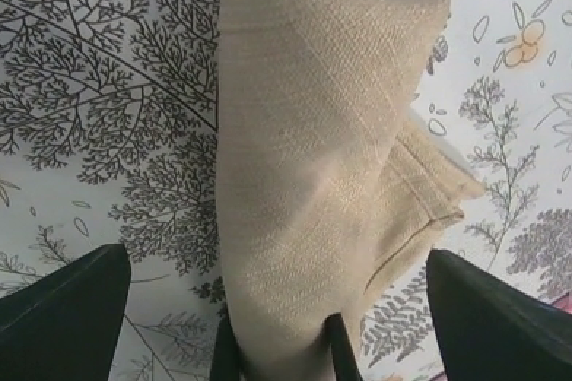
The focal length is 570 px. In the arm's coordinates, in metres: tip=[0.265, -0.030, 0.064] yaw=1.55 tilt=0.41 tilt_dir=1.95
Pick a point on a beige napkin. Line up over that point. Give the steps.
Beige napkin: pixel (339, 193)
Spot straight below the gripper: (248, 207)
Gap right in the image ≈ 0.028 m
Gap up in the image ≈ -0.002 m
Image right, in the arm's axes = (cos(yaw), sin(yaw)) = (cos(1.55), sin(1.55)) = (0.021, 1.000)
Image up, in the arm's axes = (-sin(yaw), cos(yaw)) = (-1.000, 0.021)
Move = gap right × image right + gap up × image up = 0.028 × (0.021, 1.000) + (-0.002) × (-1.000, 0.021) = (0.003, 0.028) m
Target = tip + move = (0.265, -0.030) + (0.003, 0.028) = (0.268, -0.002) m
Length of the move = √(0.003² + 0.028²) = 0.028 m
Lined up to begin with (within 0.02 m)? 0.028 ≥ 0.02, so no
